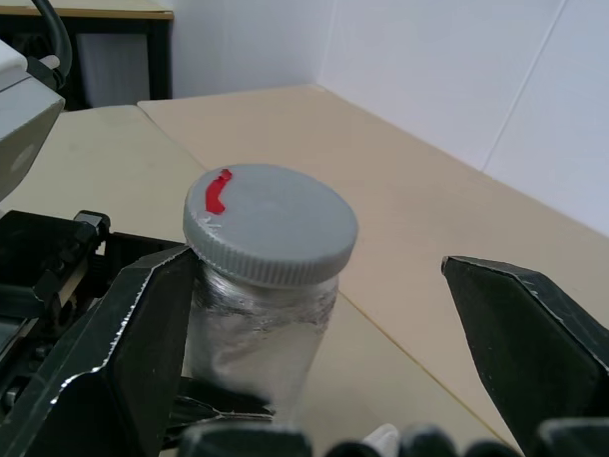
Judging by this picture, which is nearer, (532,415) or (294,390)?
(532,415)

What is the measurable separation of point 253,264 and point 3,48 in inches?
3.50

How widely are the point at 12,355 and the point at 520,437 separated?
0.13m

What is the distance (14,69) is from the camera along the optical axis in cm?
10.0

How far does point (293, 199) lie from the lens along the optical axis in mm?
103

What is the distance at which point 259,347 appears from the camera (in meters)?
0.10

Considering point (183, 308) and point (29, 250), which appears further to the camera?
point (29, 250)

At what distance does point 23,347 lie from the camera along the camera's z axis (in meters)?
0.11

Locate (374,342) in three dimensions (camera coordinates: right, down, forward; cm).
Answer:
(5.6, 9.1, 31.4)

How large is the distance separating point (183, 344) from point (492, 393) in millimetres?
65

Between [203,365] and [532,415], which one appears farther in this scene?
[203,365]

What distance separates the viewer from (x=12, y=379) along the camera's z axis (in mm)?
103

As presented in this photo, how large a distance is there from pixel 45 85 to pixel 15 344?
7.7 cm

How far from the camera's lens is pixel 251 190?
0.10 meters

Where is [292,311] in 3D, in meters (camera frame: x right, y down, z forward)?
(-0.003, 0.020, 0.095)

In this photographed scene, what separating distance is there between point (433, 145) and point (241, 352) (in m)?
0.69

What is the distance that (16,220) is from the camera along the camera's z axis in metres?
0.12

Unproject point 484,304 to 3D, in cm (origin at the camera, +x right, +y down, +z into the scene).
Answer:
(3.8, 1.6, 8.5)

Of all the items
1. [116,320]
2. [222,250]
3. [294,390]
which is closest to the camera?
[116,320]

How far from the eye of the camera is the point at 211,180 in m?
0.10

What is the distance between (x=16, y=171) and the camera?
0.11 metres

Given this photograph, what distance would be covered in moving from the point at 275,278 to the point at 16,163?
8.4 centimetres

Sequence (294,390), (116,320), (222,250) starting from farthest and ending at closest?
(294,390)
(222,250)
(116,320)
